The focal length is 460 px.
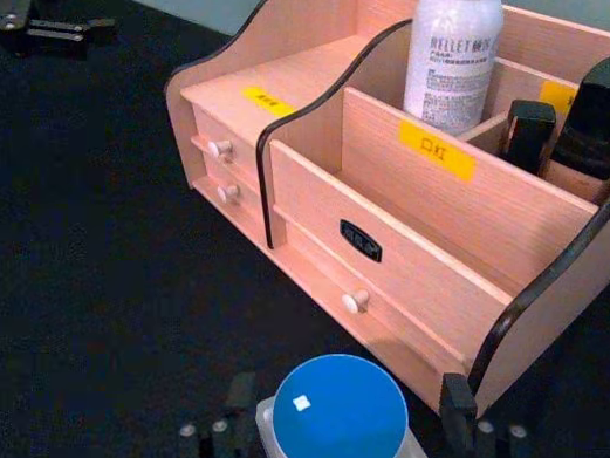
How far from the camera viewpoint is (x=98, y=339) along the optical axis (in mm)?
279

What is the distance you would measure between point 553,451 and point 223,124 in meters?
0.26

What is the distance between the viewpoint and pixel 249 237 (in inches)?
13.21

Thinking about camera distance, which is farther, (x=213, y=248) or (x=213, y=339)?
(x=213, y=248)

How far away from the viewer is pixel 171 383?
25.4 cm

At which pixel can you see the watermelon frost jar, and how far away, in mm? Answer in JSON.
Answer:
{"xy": [340, 423], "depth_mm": 172}

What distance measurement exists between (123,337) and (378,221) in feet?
0.56

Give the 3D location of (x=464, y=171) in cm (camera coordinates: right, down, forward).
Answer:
(8.1, -2.9, 23.1)

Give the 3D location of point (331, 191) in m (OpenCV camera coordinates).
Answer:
(0.014, -0.019, 0.234)

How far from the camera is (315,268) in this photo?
30.3 centimetres

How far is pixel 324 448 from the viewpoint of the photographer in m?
0.17

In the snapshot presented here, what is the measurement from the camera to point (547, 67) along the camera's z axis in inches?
11.20

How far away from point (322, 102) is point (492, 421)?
199 mm

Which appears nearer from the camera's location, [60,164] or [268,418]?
[268,418]

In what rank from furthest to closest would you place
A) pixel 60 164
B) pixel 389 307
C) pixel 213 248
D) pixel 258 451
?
1. pixel 60 164
2. pixel 213 248
3. pixel 389 307
4. pixel 258 451

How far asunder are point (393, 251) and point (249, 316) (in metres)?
0.11

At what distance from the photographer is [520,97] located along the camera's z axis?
25.3cm

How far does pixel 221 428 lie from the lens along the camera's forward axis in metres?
0.14
